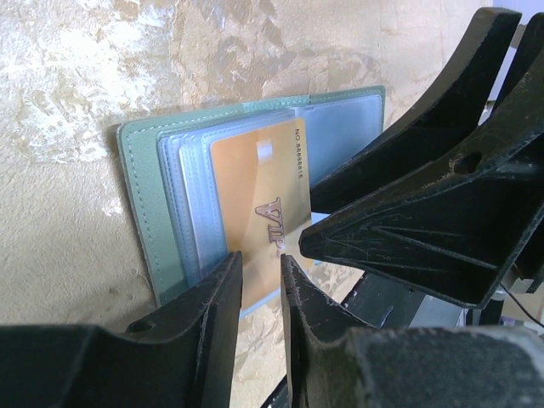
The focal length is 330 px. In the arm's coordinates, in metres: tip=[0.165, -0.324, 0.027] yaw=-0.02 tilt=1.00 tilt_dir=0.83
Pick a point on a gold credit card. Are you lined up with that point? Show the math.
Gold credit card: pixel (259, 165)
Where the gripper would land if it went straight down: (243, 256)
Error right in the picture ≈ 0.006 m
Error up in the picture ≈ 0.042 m
Picture right, in the arm's axes = (cos(yaw), sin(yaw)) = (cos(-0.02), sin(-0.02)) = (1.000, -0.020)
Picture up, in the arm's axes = (-sin(yaw), cos(yaw)) = (0.020, 1.000)
Move = error right * picture right + error up * picture up = 0.006 * (1.000, -0.020) + 0.042 * (0.020, 1.000) = (0.007, 0.042) m
Goal = tip + move = (0.165, -0.324) + (0.007, 0.042) = (0.172, -0.282) m
Length of the move = sqrt(0.007^2 + 0.042^2) = 0.043 m
Lined up (within 0.02 m)? 0.043 >= 0.02, so no
